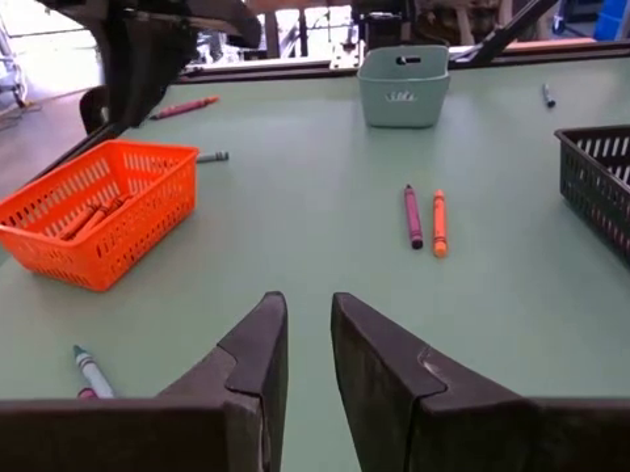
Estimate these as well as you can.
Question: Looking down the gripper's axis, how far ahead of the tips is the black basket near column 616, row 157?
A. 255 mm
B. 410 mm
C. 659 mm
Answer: A

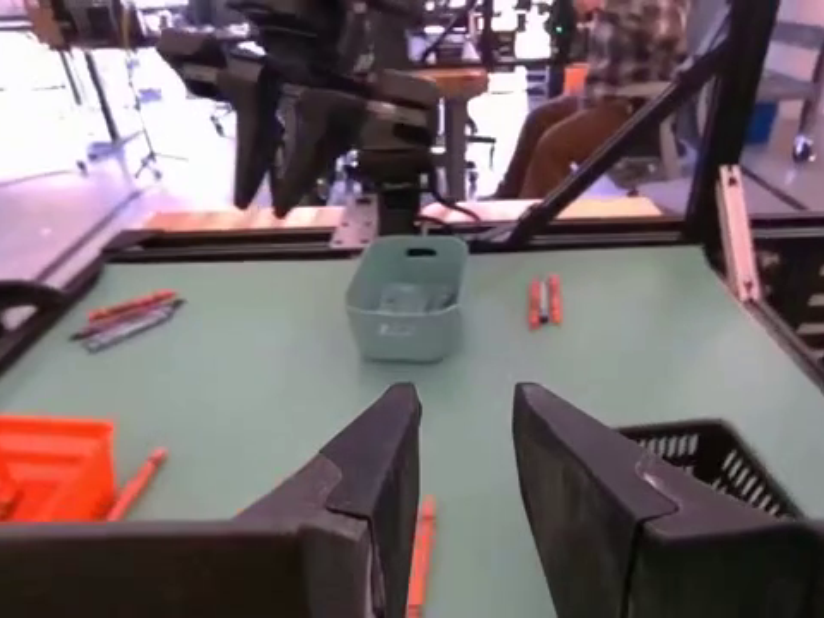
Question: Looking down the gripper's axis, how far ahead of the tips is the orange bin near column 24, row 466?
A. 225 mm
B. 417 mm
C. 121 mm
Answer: A

